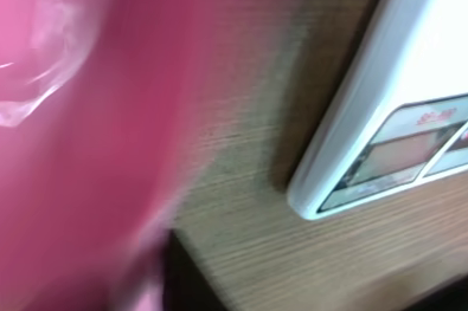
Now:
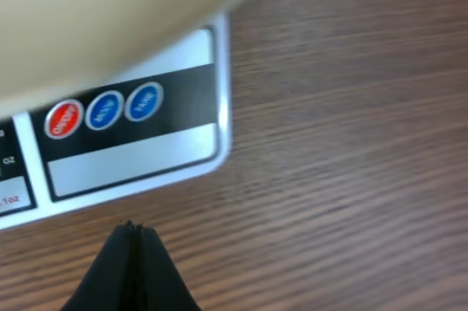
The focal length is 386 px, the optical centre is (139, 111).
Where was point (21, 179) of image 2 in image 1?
[425, 163]
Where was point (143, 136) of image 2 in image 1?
out of view
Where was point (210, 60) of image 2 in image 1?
out of view
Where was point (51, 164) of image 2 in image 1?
[444, 155]
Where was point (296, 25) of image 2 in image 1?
out of view
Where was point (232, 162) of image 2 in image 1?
hidden
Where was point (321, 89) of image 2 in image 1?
out of view
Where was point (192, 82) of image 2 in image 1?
out of view
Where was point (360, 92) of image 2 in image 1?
out of view
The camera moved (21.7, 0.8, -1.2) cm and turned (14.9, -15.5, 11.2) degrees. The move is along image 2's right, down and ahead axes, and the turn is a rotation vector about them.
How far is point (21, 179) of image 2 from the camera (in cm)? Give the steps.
Match in image 1: (425, 163)
Lens distortion: small
Corrected for the turn = (425, 163) rotated by (-14.9, 15.5, -11.2) degrees = (682, 212)
Parallax in x = 682 - 21 = 661 px
Pixels from centre = 682 - 139 = 543 px
Depth = (focal length × move right - pixels from centre × move ahead) / parallax = (386 × 21.7 - 543 × (-1.2)) / 661 = (8376.2 - (-651.6)) / 661 = 9027.8 / 661 = 13.7 cm
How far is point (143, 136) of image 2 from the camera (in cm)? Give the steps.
Match in image 1: out of view, so can't triangulate
Estimated depth ≈ 14.2 cm
